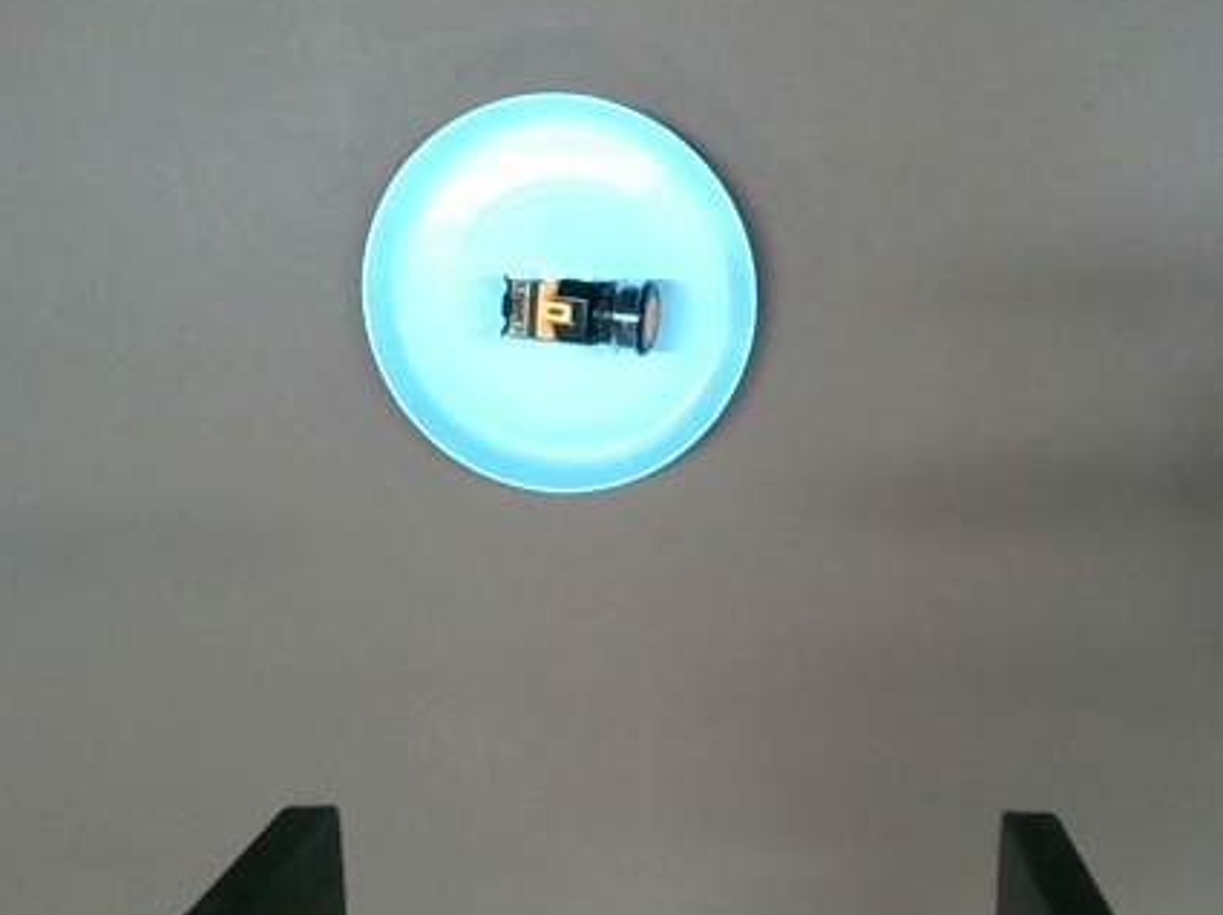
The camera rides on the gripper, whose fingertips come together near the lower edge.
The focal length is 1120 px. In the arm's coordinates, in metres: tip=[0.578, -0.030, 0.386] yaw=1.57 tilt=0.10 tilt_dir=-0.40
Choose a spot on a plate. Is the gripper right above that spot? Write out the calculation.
Plate: at (458, 398)
Going straight down, the gripper lands at: (749, 437)
Offset right in the image ≈ -0.142 m
Offset up in the image ≈ 0.022 m
Image right, in the arm's axes = (cos(yaw), sin(yaw)) = (cos(1.57), sin(1.57)) = (0.001, 1.000)
Image up, in the arm's axes = (-sin(yaw), cos(yaw)) = (-1.000, 0.001)
Move = offset right × image right + offset up × image up = -0.142 × (0.001, 1.000) + 0.022 × (-1.000, 0.001) = (-0.022, -0.142) m
Goal = tip + move = (0.578, -0.030) + (-0.022, -0.142) = (0.556, -0.172) m
Distance to move = √((-0.022)² + (-0.142)²) = 0.144 m
Lined up (within 0.02 m)? 0.144 ≥ 0.02, so no
